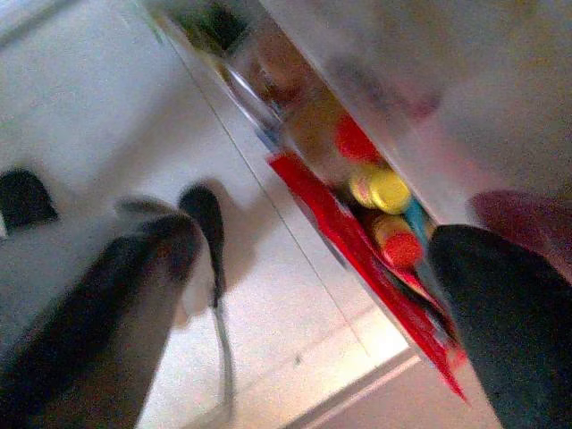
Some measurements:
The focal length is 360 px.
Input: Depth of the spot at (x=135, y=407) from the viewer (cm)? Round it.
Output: Roughly 7 cm from the viewpoint.
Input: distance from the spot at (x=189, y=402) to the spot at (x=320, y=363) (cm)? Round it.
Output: Roughly 26 cm.
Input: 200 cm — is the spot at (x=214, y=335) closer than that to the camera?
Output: Yep.
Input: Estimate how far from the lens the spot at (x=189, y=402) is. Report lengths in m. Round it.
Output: Estimated at 0.68 m.
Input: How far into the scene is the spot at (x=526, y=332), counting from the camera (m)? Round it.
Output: Estimated at 0.06 m.
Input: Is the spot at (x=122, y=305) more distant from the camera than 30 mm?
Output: Yep.
